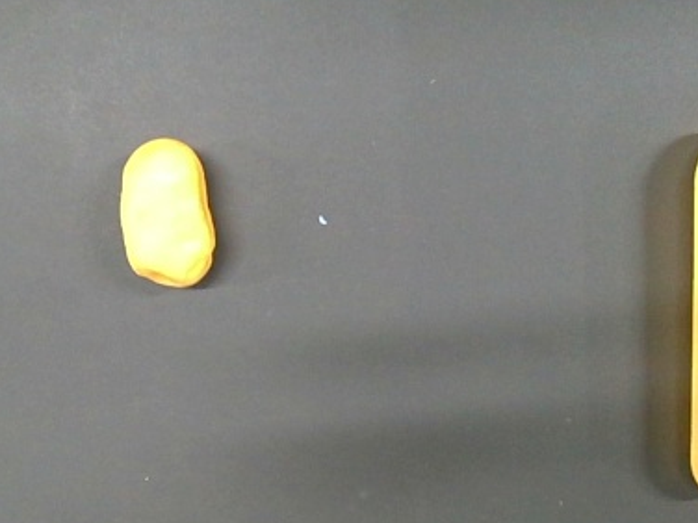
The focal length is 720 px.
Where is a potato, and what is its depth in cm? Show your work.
Pixel: (168, 223)
Opposite edges: (152, 141), (178, 286)
Apparent size = √((178 − 152)² + (286 − 141)²) = 147 px
Actual size ≈ 9.0 cm
Depth = focal length × actual size ÷ apparent size = 720 × 9.0 ÷ 147 = 44.1 cm
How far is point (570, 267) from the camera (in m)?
0.494
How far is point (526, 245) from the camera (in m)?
0.491
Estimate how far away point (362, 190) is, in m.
0.483
